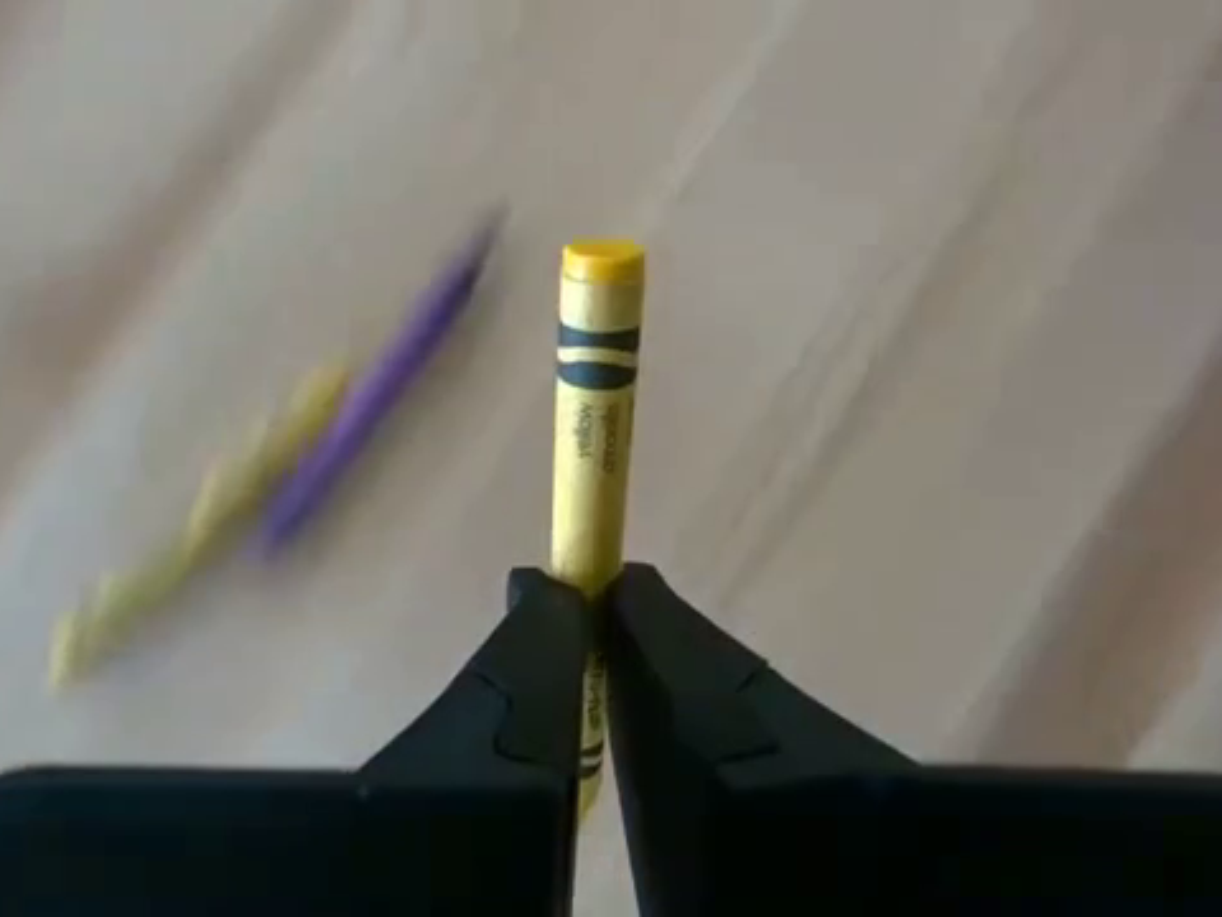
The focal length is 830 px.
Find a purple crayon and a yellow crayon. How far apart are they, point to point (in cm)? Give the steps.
Purple crayon: at (446, 294), depth ≈ 19.2 cm
Yellow crayon: at (90, 632), depth ≈ 19.0 cm
Gap in the image plane ≈ 11.4 cm
Depth gap = 19.2 − 19.0 = 0.2 cm
Straight-line distance = √(gap in the image plane² + depth gap²) = √(11.4² + 0.2²) = 11.4 cm
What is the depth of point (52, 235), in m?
0.19
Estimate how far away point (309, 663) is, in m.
0.19
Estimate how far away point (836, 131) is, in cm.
19.8
